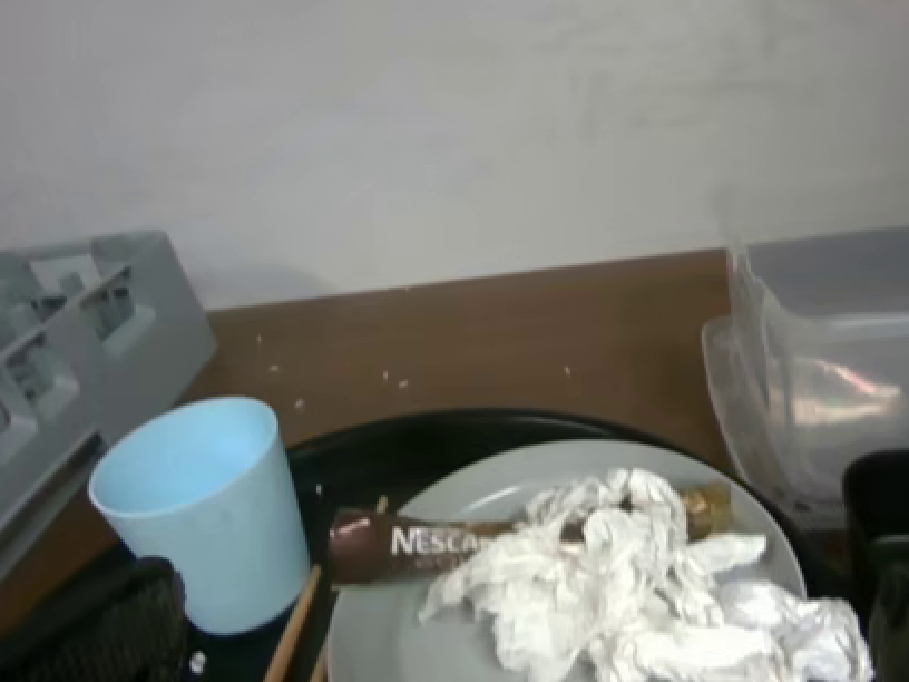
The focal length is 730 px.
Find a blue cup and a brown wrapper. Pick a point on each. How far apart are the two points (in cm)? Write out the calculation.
Blue cup: at (197, 466), depth ≈ 34.3 cm
Brown wrapper: at (384, 547), depth ≈ 29.7 cm
Gap in the image plane ≈ 10.1 cm
Depth gap = 34.3 - 29.7 = 4.6 cm
Distance = sqrt(gap in the image plane^2 + depth gap^2) = sqrt(10.1^2 + 4.6^2) = 11.1 cm
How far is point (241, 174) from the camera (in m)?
0.61
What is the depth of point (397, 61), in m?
0.56
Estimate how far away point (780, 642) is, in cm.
24.8
